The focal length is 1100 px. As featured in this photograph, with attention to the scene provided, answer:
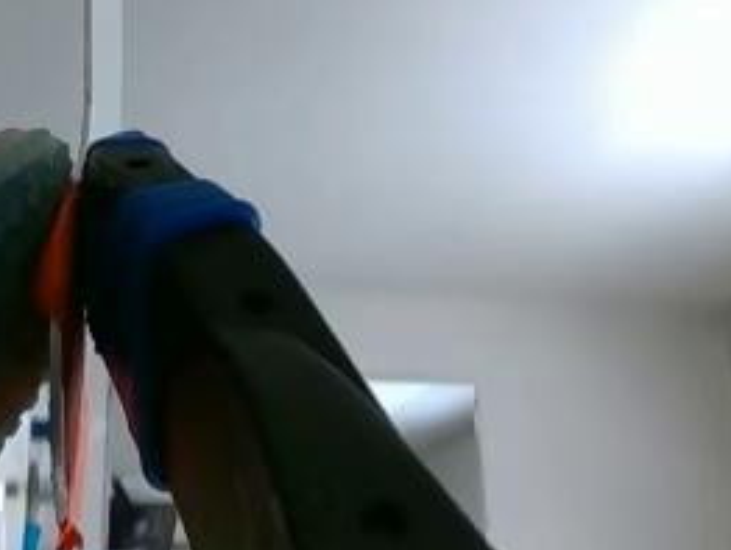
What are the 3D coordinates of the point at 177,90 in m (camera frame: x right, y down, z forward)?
(-0.314, -0.306, 1.786)

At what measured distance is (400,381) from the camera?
8.906ft

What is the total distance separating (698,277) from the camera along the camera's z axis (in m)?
2.679

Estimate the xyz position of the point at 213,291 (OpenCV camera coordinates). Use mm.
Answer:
(-13, 1, 90)

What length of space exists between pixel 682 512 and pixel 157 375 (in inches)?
109.42

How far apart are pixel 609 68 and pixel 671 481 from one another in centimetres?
128.6

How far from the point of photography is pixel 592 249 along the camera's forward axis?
2524mm

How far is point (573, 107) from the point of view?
6.219 ft

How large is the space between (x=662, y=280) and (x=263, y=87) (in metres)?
1.270

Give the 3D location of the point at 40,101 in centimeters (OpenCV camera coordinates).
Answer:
(-55.9, -29.5, 181.2)

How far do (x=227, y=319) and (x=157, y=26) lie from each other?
62.34 inches

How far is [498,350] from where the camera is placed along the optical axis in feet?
9.123

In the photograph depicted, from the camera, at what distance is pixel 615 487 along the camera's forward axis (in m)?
2.724

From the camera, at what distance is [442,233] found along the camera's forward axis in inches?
95.33

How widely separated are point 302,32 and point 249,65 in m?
0.128

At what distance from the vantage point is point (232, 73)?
5.711 feet

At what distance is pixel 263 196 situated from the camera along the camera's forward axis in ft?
7.229
